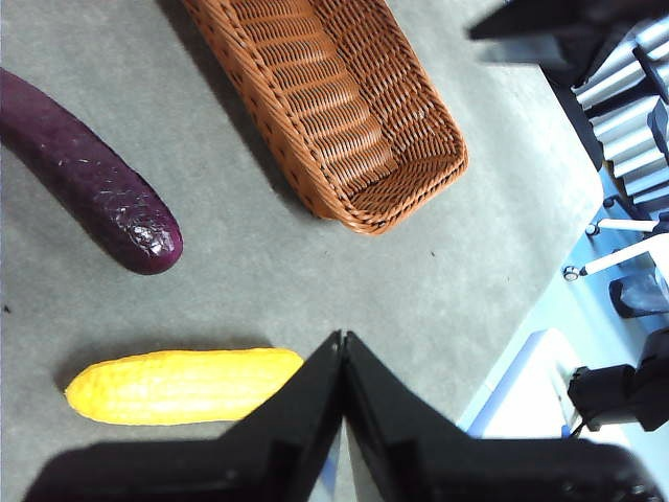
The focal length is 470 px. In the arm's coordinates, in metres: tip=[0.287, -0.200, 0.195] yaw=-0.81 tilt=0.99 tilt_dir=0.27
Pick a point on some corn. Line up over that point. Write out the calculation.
Corn: at (183, 386)
Spot straight below the gripper: (172, 414)
Offset right in the picture ≈ 0.002 m
Offset up in the picture ≈ 0.013 m
Picture right, in the arm's axes = (cos(yaw), sin(yaw)) = (cos(-0.81), sin(-0.81)) = (0.689, -0.724)
Picture up, in the arm's axes = (-sin(yaw), cos(yaw)) = (0.724, 0.689)
Move = offset right · picture right + offset up · picture up = 0.002 · (0.689, -0.724) + 0.013 · (0.724, 0.689) = (0.011, 0.008) m
Target = tip + move = (0.287, -0.200) + (0.011, 0.008) = (0.298, -0.192) m
Length of the move = √(0.011² + 0.008²) = 0.014 m
Lined up before moving (within 0.02 m)? 0.014 < 0.02, so yes
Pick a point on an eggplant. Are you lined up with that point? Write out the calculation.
Eggplant: at (89, 173)
Spot straight below the gripper: (172, 414)
Offset right in the picture ≈ -0.066 m
Offset up in the picture ≈ 0.118 m
Picture right, in the arm's axes = (cos(yaw), sin(yaw)) = (cos(-0.81), sin(-0.81)) = (0.689, -0.724)
Picture up, in the arm's axes = (-sin(yaw), cos(yaw)) = (0.724, 0.689)
Move = offset right · picture right + offset up · picture up = -0.066 · (0.689, -0.724) + 0.118 · (0.724, 0.689) = (0.040, 0.129) m
Target = tip + move = (0.287, -0.200) + (0.040, 0.129) = (0.327, -0.071) m
Length of the move = √(0.040² + 0.129²) = 0.135 m
Lined up (within 0.02 m)? 0.135 ≥ 0.02, so no
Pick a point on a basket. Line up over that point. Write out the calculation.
Basket: at (325, 99)
Spot straight below the gripper: (172, 414)
Offset right in the picture ≈ 0.096 m
Offset up in the picture ≈ 0.281 m
Picture right, in the arm's axes = (cos(yaw), sin(yaw)) = (cos(-0.81), sin(-0.81)) = (0.689, -0.724)
Picture up, in the arm's axes = (-sin(yaw), cos(yaw)) = (0.724, 0.689)
Move = offset right · picture right + offset up · picture up = 0.096 · (0.689, -0.724) + 0.281 · (0.724, 0.689) = (0.270, 0.124) m
Target = tip + move = (0.287, -0.200) + (0.270, 0.124) = (0.557, -0.076) m
Length of the move = √(0.270² + 0.124²) = 0.297 m
Lined up before moving (within 0.02 m)? 0.297 ≥ 0.02, so no
